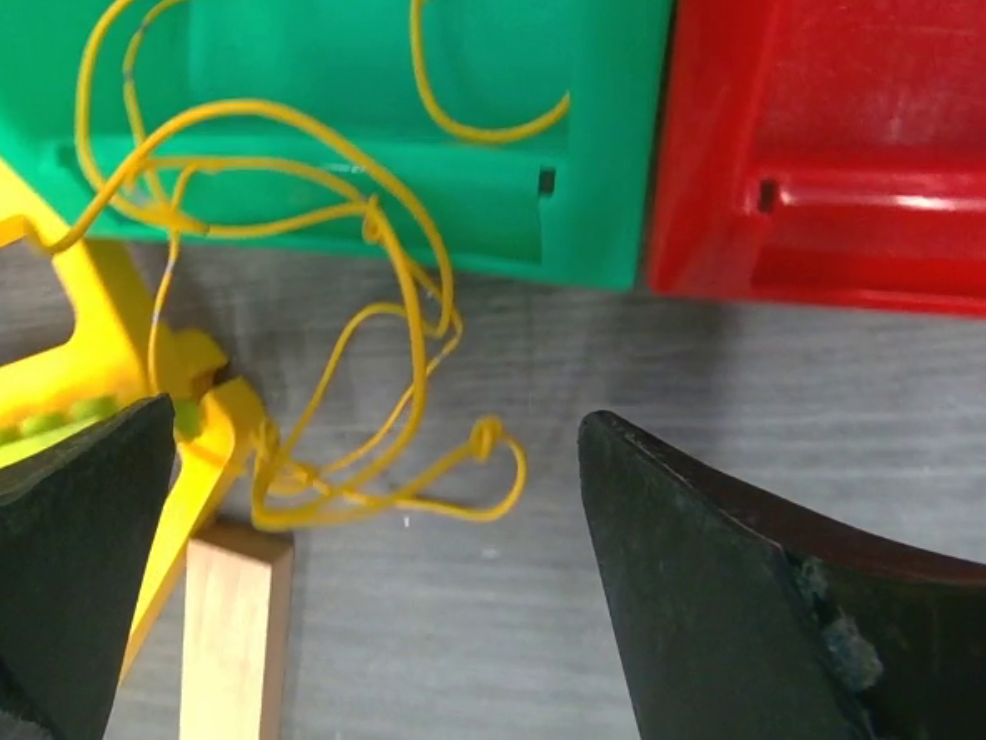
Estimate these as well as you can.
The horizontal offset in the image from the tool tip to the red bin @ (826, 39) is 8 cm to the right.
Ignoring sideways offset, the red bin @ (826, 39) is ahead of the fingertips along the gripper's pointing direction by 4 cm.
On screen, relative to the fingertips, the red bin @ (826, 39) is higher.
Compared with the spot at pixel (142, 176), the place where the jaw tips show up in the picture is lower.
